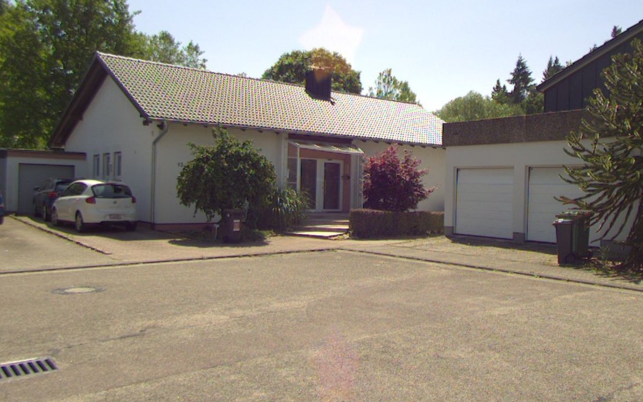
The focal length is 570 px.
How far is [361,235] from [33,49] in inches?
1394

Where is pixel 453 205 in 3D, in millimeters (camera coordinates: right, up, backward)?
(4328, -148, -18499)

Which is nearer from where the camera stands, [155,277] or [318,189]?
[155,277]

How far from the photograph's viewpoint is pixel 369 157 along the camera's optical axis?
21.0 m

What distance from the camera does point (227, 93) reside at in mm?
23420

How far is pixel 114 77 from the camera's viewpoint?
20.9 m

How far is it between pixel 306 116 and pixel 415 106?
38.7 m

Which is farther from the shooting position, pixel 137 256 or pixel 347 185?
pixel 347 185

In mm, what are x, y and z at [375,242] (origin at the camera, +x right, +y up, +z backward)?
(1663, -1223, -17424)

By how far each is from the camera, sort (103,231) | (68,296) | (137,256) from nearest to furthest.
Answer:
(68,296)
(137,256)
(103,231)

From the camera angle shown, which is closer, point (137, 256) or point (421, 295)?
point (421, 295)

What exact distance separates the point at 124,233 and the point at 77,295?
993cm

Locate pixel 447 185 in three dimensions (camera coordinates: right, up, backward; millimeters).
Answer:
(4132, 497, -18542)

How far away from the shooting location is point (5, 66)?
38.0m

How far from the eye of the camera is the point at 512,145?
54.1ft

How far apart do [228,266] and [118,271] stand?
2.09 metres

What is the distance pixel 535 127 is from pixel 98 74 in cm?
1758

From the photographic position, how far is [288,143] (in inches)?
871

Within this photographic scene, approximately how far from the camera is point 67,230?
62.9 feet

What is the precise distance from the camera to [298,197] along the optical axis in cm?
2044

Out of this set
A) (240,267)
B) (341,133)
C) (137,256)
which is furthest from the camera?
(341,133)

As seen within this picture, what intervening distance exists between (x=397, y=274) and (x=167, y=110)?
11.3m

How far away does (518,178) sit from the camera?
16350mm
